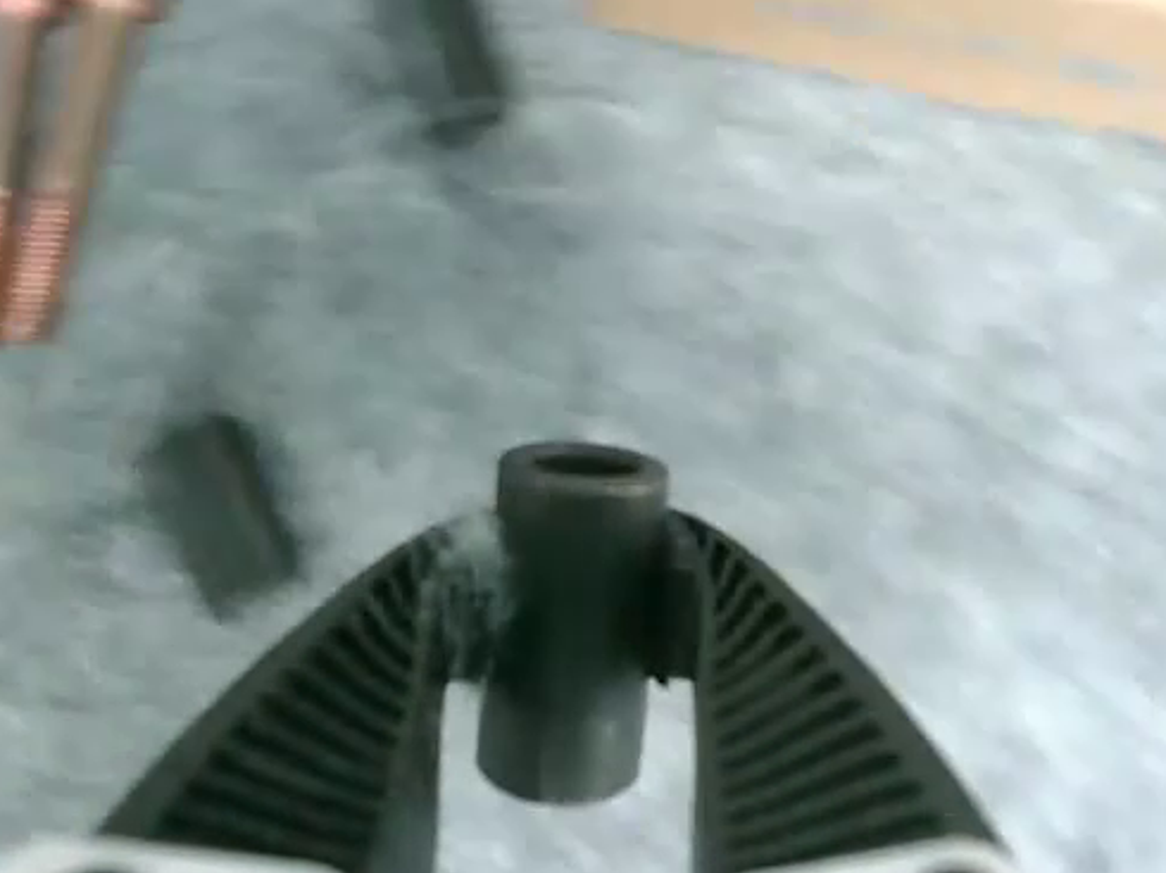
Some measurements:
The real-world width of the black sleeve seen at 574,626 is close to 2 cm.
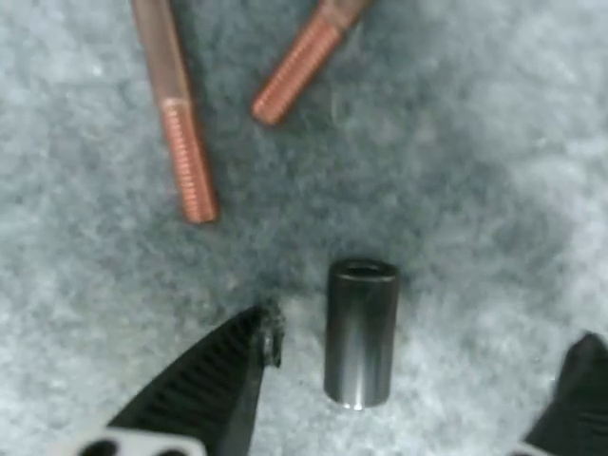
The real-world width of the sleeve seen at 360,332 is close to 2 cm.
